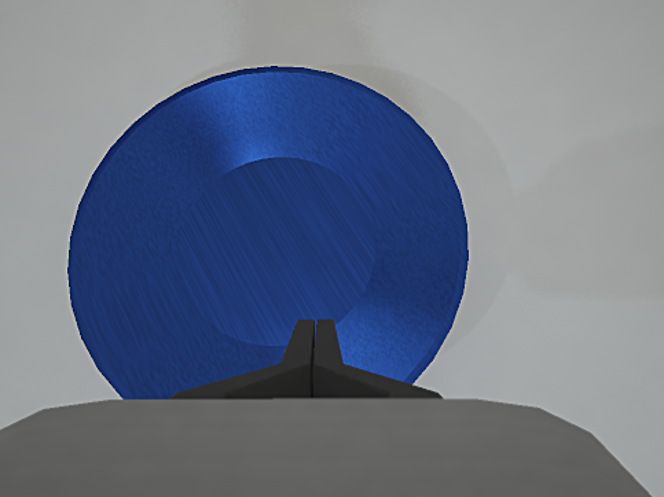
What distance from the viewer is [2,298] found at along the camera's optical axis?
15.8 centimetres

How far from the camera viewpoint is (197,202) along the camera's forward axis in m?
0.16

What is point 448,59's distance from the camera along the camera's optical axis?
185 millimetres

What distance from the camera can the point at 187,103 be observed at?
0.16m

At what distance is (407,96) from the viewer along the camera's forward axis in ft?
0.59

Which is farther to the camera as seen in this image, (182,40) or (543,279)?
(182,40)

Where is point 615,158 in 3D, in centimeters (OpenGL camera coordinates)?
(13.4, 4.3, -16.8)

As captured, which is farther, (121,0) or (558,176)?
(121,0)

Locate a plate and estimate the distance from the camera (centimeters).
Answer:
[266,234], 15.8 centimeters

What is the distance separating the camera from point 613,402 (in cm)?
14.0

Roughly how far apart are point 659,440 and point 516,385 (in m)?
0.06

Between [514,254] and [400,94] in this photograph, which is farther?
[400,94]

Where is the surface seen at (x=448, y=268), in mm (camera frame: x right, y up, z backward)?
(44, -8, -135)

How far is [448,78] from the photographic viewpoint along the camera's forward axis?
7.18 inches

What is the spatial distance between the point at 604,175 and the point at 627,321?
0.222ft

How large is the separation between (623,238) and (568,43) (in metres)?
0.11

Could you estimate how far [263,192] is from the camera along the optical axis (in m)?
0.16

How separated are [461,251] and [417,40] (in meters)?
0.12
